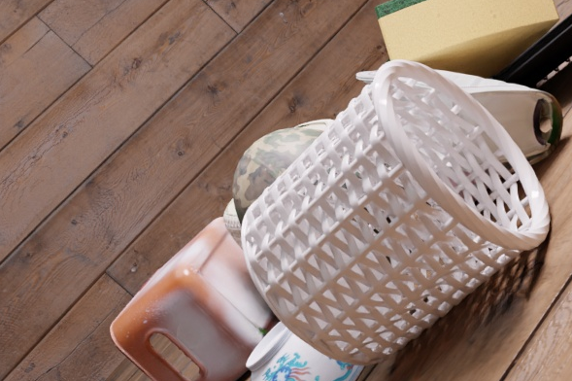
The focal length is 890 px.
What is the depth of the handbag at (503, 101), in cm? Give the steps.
Edges: (441, 70), (535, 164)
Real size ≈ 13.9 cm
Apparent size = √((535 - 441)² + (164 - 70)²) = 133 px
Depth = focal length · real size / apparent size = 890 · 13.9 / 133 = 93.0 cm
